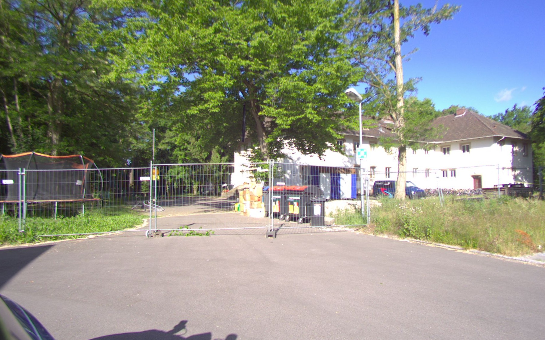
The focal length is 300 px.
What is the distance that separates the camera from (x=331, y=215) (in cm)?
1215

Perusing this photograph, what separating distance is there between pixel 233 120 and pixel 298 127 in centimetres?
710

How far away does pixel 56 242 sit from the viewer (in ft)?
27.0

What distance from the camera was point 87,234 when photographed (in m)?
9.20

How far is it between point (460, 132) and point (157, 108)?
137ft

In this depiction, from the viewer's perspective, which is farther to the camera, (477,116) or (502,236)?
(477,116)

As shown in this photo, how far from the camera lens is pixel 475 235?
7.00m

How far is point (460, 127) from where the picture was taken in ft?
143

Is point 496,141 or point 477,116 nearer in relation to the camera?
point 496,141

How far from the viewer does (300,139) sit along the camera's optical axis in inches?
675

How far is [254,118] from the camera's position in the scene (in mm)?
16234

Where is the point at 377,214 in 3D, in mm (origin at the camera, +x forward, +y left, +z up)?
(11804, -4095, -1685)

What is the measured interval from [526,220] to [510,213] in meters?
0.88

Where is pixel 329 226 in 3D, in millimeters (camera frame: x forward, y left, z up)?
(11064, -2075, -2015)

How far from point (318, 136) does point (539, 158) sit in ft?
171

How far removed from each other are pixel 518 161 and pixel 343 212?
41391 millimetres

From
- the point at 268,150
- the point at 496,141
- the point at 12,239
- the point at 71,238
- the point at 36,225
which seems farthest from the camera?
the point at 496,141

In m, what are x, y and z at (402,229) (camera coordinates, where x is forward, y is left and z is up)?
(8.56, -3.69, -1.64)

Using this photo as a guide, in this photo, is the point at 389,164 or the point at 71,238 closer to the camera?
the point at 71,238

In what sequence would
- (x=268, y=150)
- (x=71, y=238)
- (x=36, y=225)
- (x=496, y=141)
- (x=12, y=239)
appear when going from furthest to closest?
(x=496, y=141)
(x=268, y=150)
(x=36, y=225)
(x=71, y=238)
(x=12, y=239)

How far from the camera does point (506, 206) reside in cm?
918

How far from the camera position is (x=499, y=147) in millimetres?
38695

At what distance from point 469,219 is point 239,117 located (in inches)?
489
